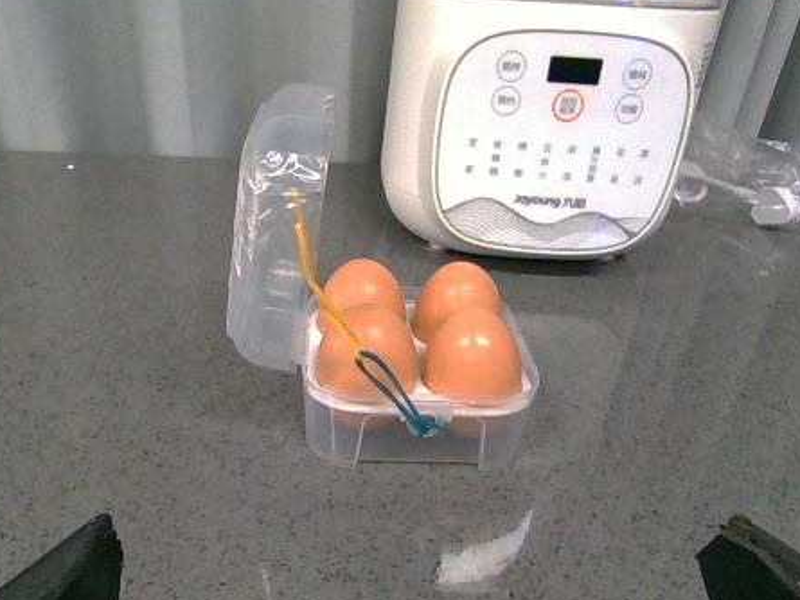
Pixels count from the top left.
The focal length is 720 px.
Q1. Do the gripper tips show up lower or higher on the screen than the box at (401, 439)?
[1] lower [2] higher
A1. [1]

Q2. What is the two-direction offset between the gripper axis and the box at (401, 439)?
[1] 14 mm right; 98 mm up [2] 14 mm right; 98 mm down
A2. [2]

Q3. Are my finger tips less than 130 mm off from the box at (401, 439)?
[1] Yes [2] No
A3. [2]

